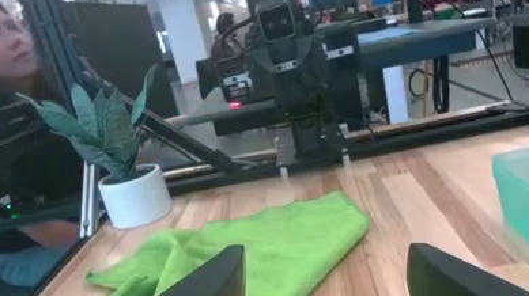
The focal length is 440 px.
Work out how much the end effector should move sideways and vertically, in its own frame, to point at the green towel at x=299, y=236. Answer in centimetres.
Right 0.7 cm, down 18.4 cm.

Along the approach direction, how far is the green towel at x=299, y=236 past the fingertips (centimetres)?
37.0 cm.

